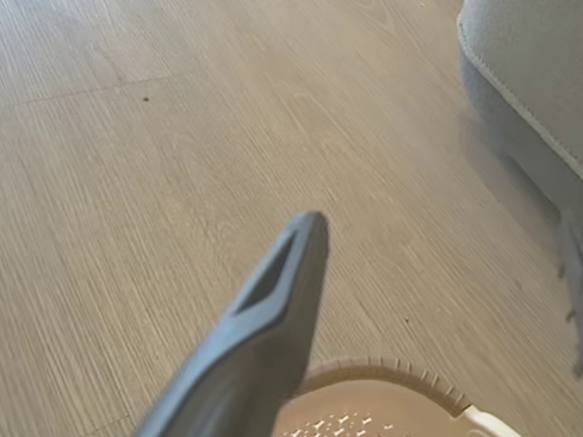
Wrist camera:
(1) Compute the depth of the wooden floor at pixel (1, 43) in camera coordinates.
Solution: 0.643 m.
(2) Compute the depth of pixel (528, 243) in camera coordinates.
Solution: 0.560 m.
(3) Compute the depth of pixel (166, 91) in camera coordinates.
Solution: 0.629 m.
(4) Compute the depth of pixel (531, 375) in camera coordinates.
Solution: 0.476 m.
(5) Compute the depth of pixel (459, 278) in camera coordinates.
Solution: 0.529 m.
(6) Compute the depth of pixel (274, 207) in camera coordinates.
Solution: 0.555 m.
